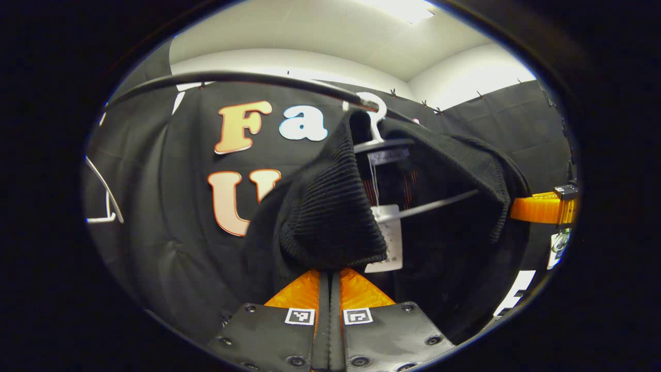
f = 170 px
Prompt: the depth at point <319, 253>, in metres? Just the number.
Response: 0.111

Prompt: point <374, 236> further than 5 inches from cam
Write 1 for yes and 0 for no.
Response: 0

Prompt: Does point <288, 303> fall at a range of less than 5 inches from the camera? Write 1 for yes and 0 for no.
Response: 1

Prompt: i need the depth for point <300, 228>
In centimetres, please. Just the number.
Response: 11.3

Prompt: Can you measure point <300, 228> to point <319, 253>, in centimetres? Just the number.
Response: 2.5

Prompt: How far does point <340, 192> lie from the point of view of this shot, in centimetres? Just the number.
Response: 9.8

